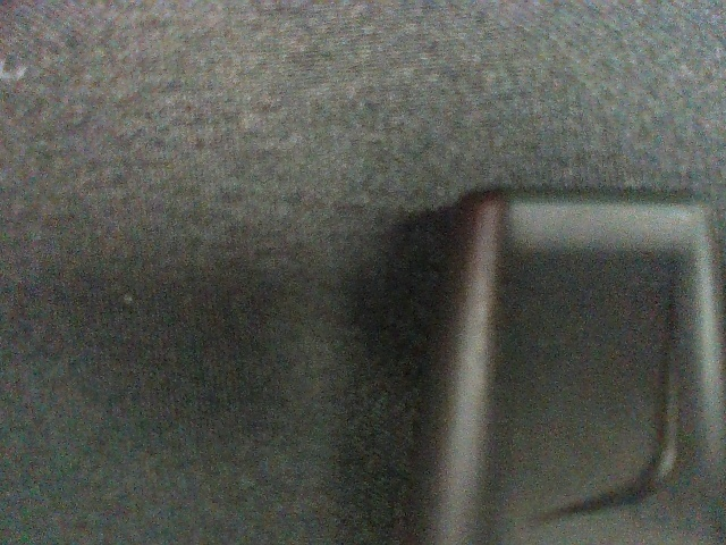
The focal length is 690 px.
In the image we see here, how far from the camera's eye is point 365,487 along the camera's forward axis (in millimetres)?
67

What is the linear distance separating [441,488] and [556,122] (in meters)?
0.036

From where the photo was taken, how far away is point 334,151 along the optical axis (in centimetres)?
6.7

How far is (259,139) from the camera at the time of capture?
6.7 centimetres

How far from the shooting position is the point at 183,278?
0.221ft

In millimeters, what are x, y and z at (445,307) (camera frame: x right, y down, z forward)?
(7, 3, 56)

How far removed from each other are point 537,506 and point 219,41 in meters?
0.050

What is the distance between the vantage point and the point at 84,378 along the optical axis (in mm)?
68

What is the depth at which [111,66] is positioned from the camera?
0.067 meters

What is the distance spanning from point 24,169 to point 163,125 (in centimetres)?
1.4

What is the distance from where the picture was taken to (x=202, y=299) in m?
0.067

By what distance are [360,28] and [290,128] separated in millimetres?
12

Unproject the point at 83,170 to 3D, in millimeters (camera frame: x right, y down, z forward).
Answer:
(-27, -10, 67)

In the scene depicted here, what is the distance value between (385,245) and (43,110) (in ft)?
0.117

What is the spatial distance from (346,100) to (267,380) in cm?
2.8

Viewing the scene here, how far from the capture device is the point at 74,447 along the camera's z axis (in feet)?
0.222

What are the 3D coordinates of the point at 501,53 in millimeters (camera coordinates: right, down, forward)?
(13, -21, 66)

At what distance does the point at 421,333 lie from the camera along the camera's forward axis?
67mm
